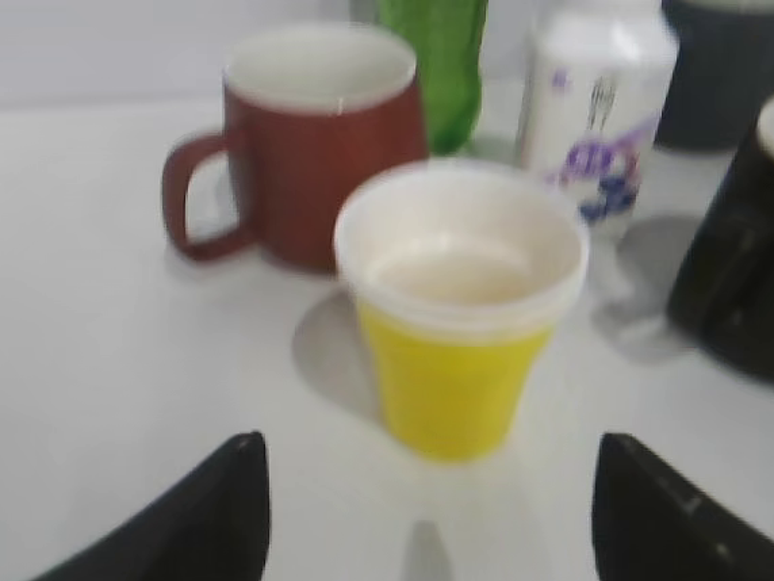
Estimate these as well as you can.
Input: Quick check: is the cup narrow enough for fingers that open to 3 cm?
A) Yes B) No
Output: B
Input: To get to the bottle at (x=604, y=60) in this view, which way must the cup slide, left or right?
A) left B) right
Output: B
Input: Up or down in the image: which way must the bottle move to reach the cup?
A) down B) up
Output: A
